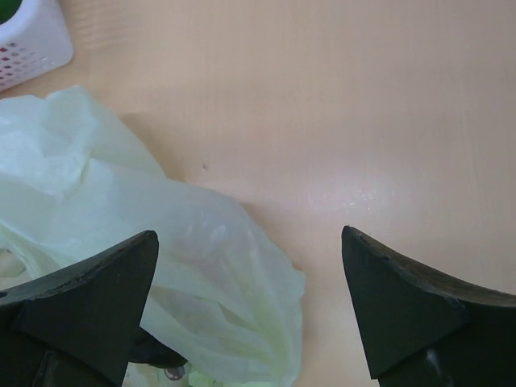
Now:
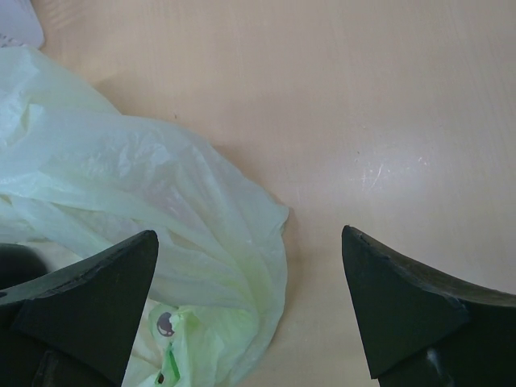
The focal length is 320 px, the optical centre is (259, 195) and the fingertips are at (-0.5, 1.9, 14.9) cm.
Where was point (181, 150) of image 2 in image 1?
[236, 228]
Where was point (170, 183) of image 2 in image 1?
[219, 255]
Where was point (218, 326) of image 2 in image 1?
out of view
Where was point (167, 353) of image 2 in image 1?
out of view
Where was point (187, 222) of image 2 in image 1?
[232, 294]
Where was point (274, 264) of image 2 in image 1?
[293, 331]
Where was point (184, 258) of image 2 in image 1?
[232, 337]
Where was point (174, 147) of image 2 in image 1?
[230, 225]
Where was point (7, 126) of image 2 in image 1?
[67, 179]
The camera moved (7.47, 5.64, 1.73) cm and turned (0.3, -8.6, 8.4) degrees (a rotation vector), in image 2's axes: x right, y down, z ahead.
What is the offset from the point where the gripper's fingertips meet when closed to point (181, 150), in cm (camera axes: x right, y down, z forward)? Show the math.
In image 1: (236, 228)
Lens distortion: small
Without the rotation = (236, 228) rotated by (-0.3, 8.6, -8.4) degrees = (289, 229)
Disparity in x = 289 - 181 = 108 px
Pixels from centre = 289 - 259 = 30 px
Depth = (focal length * move right - pixels from centre * move ahead) / disparity = (320 * 7.47 - 30 * 1.73) / 108 = (2390.4 - 51.9) / 108 = 2338.5 / 108 = 21.7 cm
Right of the camera = (x - centre x) * depth / focal length = (181 - 259) * 21.7 / 320 = -5.3 cm
Down from the camera = (y - centre y) * depth / focal length = (150 - 195) * 21.7 / 320 = -3.1 cm
Offset = (right, down, depth) - fingertips = (-5.3, -3.1, 21.7) - (-0.5, 1.9, 14.9) = (-4.8, -5.0, 6.8) cm
Between the fingers? no
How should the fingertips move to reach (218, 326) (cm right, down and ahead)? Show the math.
In image 1: out of view, so can't triangulate
Estimated depth ~ 24.4 cm
Right of the camera = (x - centre x) * depth / focal length = (218 - 259) * 24.4 / 320 = -3.1 cm
Down from the camera = (y - centre y) * depth / focal length = (326 - 195) * 24.4 / 320 = 10.0 cm
Offset = (right, down, depth) - fingertips = (-3.1, 10.0, 24.4) - (-0.5, 1.9, 14.9) = (-2.6, 8.1, 9.5) cm
Between the fingers? no
